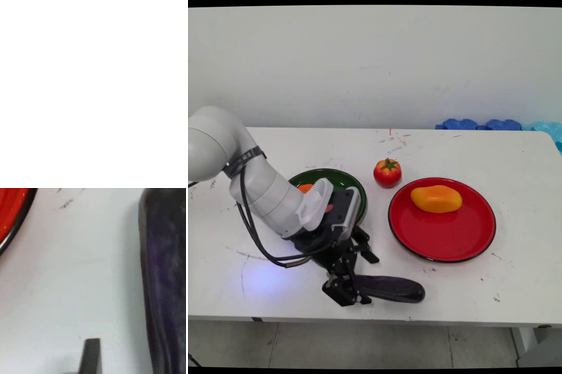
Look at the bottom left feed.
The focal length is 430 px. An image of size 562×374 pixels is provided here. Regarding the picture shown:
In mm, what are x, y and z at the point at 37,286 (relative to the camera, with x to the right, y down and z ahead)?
(-34, 4, 265)

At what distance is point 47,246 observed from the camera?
0.27 m

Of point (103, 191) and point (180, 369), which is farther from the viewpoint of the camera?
point (103, 191)

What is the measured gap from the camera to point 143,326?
0.25 meters

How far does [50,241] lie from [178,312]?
0.10 m

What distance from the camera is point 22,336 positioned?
0.834 ft

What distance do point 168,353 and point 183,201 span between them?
8.9 cm

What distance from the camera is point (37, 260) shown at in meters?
0.27

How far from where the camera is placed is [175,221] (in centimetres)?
23.9

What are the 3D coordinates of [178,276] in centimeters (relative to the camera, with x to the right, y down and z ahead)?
(4.6, -0.2, 22.8)

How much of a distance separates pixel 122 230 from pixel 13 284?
77 millimetres

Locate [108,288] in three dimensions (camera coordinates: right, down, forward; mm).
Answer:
(10, 5, 264)

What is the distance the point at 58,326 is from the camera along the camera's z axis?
25.6 cm

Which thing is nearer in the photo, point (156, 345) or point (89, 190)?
point (156, 345)

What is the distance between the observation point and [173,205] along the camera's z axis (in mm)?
243

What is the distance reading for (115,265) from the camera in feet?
0.88

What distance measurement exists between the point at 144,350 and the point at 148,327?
0.02m

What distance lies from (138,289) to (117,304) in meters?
0.02

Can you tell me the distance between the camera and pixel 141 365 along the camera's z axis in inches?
9.70

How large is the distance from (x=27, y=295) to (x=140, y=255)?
0.07 meters
